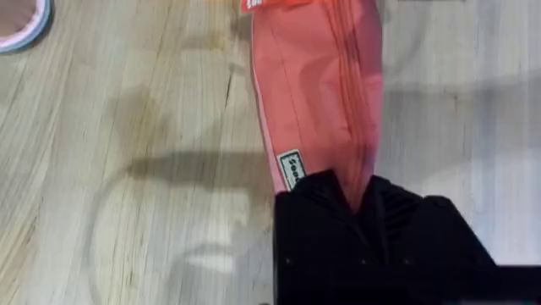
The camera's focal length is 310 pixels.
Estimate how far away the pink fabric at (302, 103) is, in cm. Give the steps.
Real span ≈ 8.0 cm
Edges: (259, 103), (381, 103)
Span in the image = 381 - 259 = 122 px
Depth = focal length · real span / span in the image = 310 · 8.0 / 122 = 20.3 cm
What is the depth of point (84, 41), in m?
0.270
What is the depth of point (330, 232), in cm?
14.0
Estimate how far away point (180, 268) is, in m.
0.251
